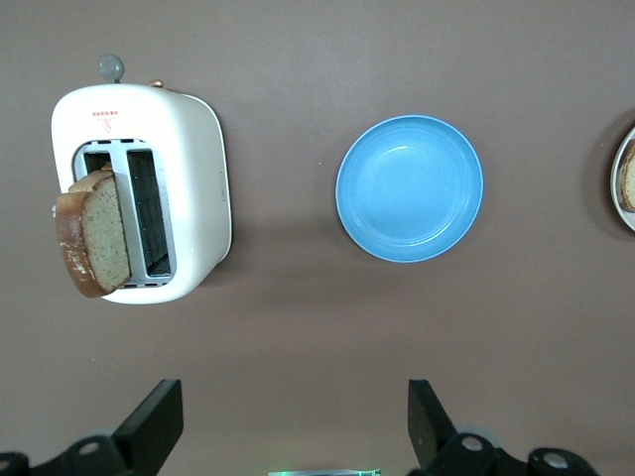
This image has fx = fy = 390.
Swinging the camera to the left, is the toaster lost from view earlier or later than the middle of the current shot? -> Later
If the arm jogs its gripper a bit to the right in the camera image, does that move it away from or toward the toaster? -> Away from
